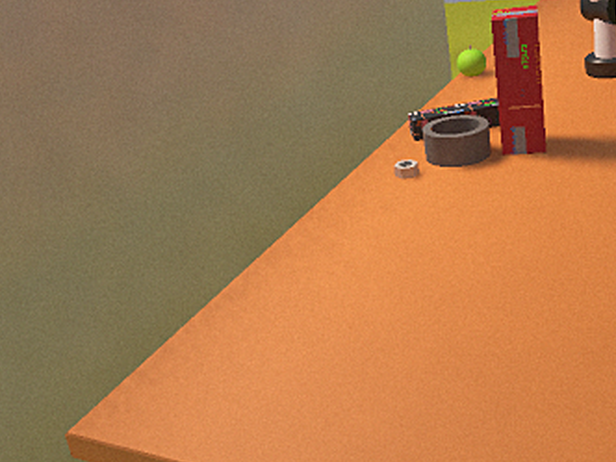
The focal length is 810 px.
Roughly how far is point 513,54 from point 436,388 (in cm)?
59.7

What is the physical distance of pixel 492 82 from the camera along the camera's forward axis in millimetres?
1584

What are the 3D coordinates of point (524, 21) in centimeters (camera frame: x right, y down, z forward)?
(30.8, -29.8, 113.0)

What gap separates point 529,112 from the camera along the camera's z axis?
3.895 ft

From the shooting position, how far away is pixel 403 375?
0.77 meters

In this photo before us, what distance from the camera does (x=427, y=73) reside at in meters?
2.33

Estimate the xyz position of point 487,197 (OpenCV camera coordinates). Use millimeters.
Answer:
(244, -46, 1100)

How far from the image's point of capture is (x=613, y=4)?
1423 mm

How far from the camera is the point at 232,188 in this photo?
151.1 cm

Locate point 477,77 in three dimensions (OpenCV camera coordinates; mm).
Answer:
(348, -315, 1636)

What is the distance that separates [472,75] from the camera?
1628mm

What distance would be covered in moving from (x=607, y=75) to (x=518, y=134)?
0.39m

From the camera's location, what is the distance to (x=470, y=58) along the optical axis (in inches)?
63.39

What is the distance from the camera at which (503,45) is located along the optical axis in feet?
3.78
